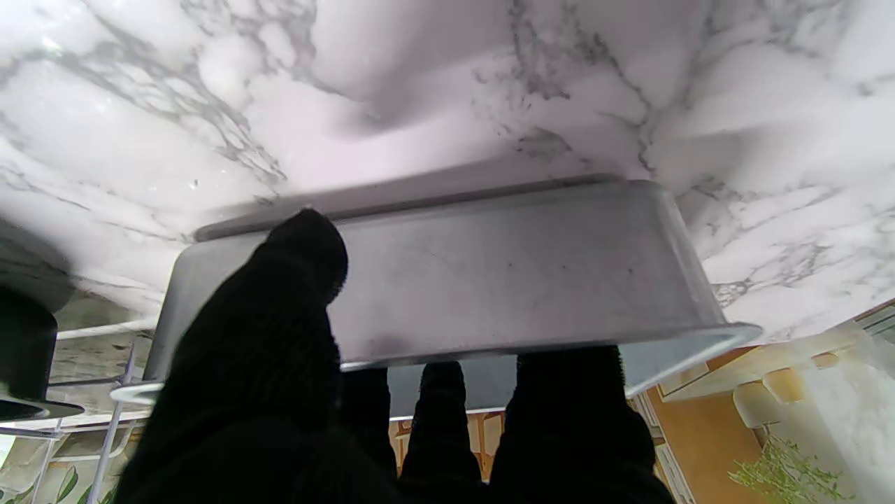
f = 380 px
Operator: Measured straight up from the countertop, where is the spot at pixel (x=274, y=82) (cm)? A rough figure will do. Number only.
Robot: 0
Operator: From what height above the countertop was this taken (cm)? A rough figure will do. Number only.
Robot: 10
